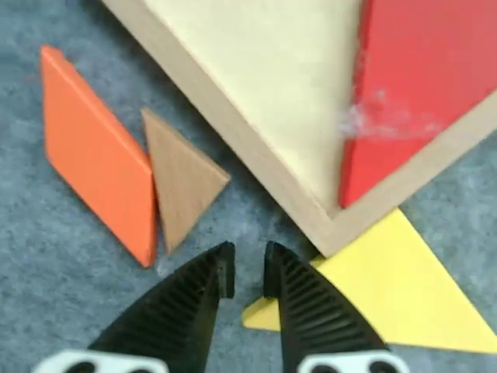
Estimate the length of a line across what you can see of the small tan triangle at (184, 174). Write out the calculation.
Real size ≈ 2.1 cm
Edges: (154, 180), (219, 168)
Size in the image = √((219 - 154)² + (180 - 168)²) = 66 px
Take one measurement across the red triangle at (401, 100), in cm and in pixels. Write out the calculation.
Real size ≈ 3.5 cm
Edges: (354, 94), (469, 109)
Size in the image = √((469 - 354)² + (109 - 94)²) = 116 px
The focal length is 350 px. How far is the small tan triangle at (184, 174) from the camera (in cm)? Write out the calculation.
Distance from the camera = focal length × real size / size in the image = 350 × 2.1 / 66 = 11.1 cm
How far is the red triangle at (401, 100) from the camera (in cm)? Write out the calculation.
Distance from the camera = focal length × real size / size in the image = 350 × 3.5 / 116 = 10.6 cm
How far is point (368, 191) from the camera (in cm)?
11.3
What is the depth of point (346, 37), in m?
0.109
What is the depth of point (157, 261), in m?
0.130
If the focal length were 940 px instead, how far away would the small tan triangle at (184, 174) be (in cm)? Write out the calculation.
Distance from the camera = focal length × real size / size in the image = 940 × 2.1 / 66 = 29.9 cm
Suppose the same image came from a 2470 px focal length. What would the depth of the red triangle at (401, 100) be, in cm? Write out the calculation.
Distance from the camera = focal length × real size / size in the image = 2470 × 3.5 / 116 = 74.5 cm
